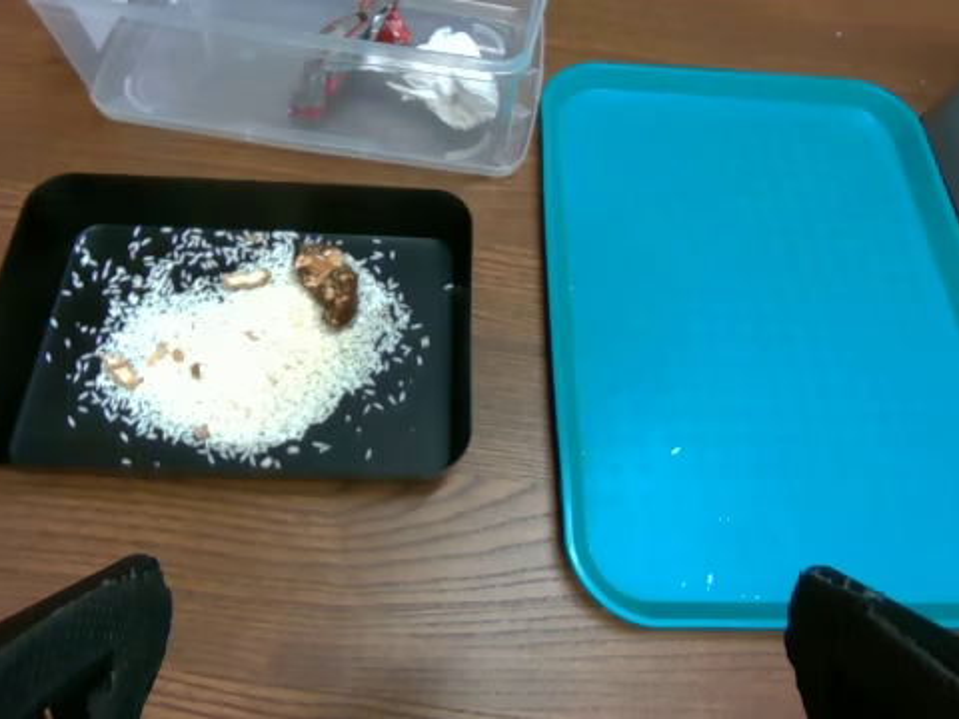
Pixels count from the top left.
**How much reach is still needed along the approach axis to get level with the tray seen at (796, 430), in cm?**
Approx. 27.3 centimetres.

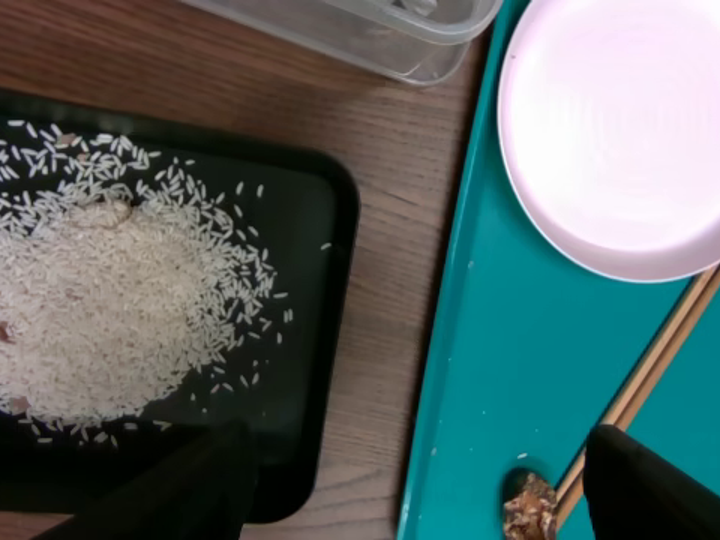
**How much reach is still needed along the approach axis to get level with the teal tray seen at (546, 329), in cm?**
Approx. 17.8 centimetres.

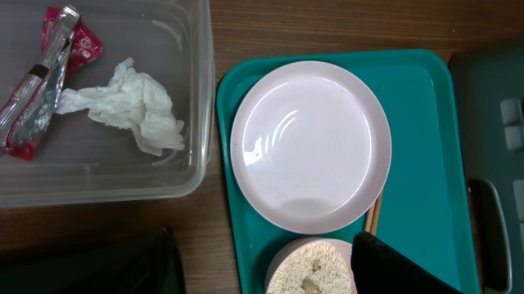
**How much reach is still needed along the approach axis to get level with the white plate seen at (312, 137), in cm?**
Approx. 20.6 centimetres.

